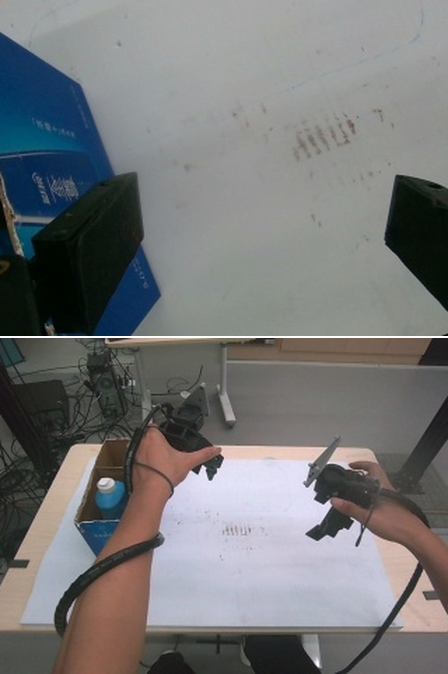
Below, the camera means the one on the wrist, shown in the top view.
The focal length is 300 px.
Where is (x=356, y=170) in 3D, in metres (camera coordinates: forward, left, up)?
(0.320, -0.141, -0.002)

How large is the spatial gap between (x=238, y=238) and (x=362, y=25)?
0.27 meters

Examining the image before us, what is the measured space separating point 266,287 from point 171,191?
0.14 m

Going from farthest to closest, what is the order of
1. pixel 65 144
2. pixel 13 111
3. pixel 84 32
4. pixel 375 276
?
pixel 84 32 > pixel 375 276 > pixel 65 144 > pixel 13 111

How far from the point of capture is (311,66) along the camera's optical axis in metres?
0.33

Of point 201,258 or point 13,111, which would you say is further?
point 201,258

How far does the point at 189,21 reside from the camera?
1.097 ft

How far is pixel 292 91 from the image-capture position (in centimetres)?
32.6

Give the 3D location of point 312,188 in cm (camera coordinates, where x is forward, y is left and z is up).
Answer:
(32.2, -9.5, -2.2)

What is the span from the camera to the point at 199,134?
33.0 cm

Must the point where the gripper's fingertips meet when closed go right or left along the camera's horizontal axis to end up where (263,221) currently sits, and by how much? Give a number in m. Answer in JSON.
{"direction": "right", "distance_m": 0.030}

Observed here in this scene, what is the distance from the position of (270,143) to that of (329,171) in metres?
0.07

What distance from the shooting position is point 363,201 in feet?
1.04

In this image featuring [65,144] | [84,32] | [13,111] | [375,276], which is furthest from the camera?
[84,32]

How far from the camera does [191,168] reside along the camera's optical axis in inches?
12.95

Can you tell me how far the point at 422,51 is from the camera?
32.1cm

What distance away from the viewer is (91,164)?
0.937 ft

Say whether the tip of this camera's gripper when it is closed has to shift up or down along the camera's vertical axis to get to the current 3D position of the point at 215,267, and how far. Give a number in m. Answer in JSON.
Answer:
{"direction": "down", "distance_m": 0.098}

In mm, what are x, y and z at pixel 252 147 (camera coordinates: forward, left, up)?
(326, -31, 22)

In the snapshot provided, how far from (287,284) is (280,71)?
228 mm

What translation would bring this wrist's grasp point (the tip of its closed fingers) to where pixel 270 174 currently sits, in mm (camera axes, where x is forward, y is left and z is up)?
(211, -37, 1)

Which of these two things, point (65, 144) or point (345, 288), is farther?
point (345, 288)

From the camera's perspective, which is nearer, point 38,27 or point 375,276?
point 375,276

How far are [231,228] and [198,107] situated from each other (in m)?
0.14

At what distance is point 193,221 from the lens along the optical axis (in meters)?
0.33

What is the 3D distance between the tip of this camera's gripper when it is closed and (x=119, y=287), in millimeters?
192

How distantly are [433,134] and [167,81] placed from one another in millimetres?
292
